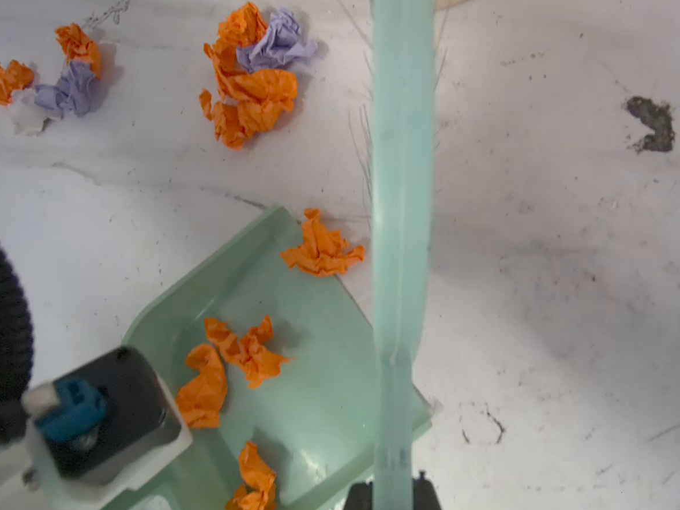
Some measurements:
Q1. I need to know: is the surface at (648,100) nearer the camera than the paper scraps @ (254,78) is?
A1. yes

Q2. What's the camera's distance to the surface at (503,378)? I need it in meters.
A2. 0.187

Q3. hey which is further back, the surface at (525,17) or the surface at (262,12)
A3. surface at (262,12)

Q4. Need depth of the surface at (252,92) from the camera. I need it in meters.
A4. 0.255

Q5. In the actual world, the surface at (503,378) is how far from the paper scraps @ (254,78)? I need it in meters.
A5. 0.217

